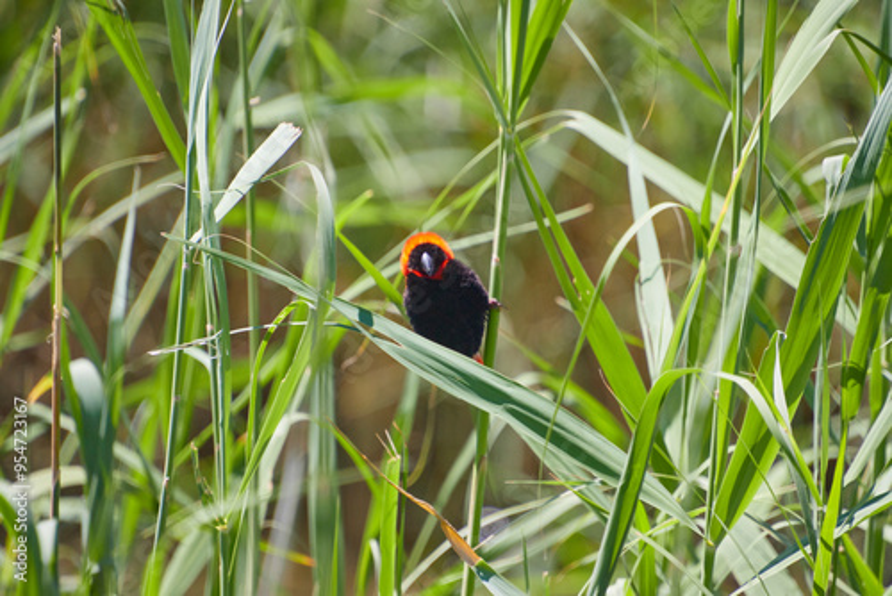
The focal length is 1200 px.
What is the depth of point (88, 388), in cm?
85.3
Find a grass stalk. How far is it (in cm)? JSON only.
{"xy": [56, 300], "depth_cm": 80.9}
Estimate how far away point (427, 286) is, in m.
0.923
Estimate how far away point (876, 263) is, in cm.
80.9
